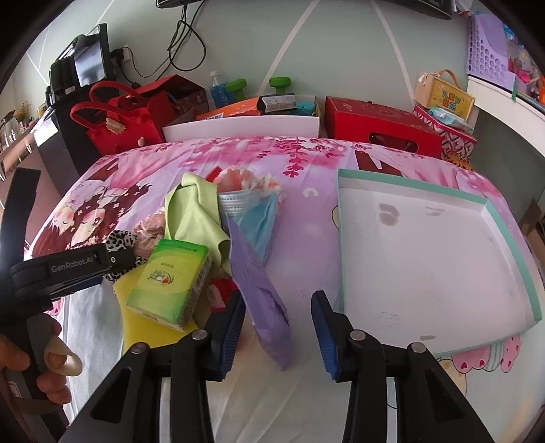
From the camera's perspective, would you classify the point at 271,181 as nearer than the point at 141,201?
Yes

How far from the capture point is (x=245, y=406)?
115 mm

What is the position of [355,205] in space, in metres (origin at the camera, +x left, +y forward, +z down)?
(-0.099, 0.247, -0.044)

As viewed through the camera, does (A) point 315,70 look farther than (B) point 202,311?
Yes

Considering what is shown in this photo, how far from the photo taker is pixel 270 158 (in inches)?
13.20

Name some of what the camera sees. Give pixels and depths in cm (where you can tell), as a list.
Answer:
- red box (378,126): 42.4 cm
- white board (238,128): 43.0 cm
- blue mask (259,222): 18.1 cm
- purple pouch (262,293)

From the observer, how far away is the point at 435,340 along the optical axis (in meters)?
0.130

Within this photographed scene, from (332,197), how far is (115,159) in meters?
0.540

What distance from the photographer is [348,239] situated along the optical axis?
0.212 m

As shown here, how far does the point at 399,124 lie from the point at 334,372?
1.873 feet

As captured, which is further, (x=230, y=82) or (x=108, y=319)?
(x=230, y=82)

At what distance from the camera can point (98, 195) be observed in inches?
11.86

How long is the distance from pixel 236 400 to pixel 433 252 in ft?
0.806

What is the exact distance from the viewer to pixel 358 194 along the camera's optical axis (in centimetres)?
26.3

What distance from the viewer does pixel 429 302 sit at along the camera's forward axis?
0.155m

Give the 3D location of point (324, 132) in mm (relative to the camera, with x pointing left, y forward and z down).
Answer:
(-142, 542, -317)

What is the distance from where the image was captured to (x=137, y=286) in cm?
12.3

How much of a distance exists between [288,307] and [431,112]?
28.33 inches
